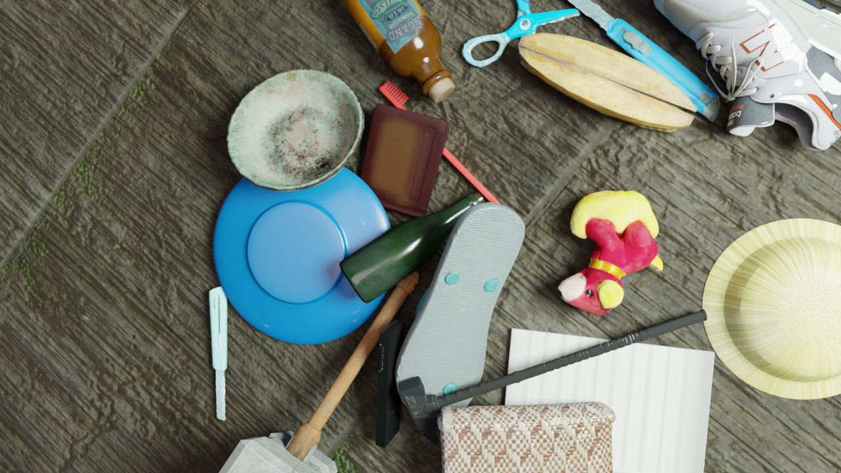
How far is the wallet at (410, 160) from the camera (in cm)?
68.6
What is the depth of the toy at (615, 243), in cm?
63.0
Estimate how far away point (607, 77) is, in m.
0.612
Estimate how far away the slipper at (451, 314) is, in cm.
63.7
